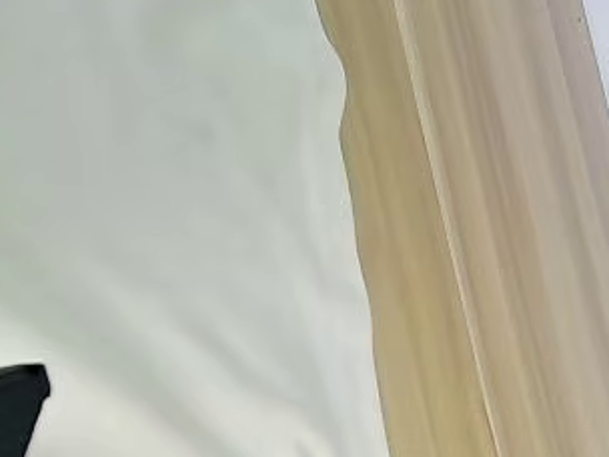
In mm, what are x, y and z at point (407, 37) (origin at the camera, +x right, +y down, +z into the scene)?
(59, -108, 377)

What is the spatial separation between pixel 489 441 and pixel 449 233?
11.6 cm

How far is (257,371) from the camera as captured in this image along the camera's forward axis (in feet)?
0.625

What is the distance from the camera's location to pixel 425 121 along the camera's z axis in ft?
1.186

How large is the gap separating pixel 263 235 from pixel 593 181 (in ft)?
1.569

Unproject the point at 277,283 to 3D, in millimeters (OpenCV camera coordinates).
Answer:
(-9, 19, 214)

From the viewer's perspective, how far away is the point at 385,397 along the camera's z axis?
0.247 m

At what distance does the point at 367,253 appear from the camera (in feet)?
0.889

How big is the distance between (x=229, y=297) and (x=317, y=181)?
0.260 ft

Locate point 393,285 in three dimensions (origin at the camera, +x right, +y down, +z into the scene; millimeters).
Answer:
(41, 26, 280)

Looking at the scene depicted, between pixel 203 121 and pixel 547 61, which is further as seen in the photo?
pixel 547 61

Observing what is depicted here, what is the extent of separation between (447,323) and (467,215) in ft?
0.284

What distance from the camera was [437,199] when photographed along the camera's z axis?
34.6cm

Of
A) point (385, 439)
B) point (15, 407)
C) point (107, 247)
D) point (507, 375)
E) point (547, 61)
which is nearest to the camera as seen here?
point (15, 407)

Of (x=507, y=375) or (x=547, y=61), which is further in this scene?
(x=547, y=61)

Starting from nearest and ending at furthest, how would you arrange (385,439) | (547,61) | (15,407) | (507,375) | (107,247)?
(15,407)
(107,247)
(385,439)
(507,375)
(547,61)

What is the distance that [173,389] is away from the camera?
0.533 ft

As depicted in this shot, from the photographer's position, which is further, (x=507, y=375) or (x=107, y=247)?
(x=507, y=375)

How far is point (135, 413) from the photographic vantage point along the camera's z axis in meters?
0.150

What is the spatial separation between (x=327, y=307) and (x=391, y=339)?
49 millimetres

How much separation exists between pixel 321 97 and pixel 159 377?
6.25 inches

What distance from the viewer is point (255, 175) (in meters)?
0.223

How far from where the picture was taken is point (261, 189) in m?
0.223
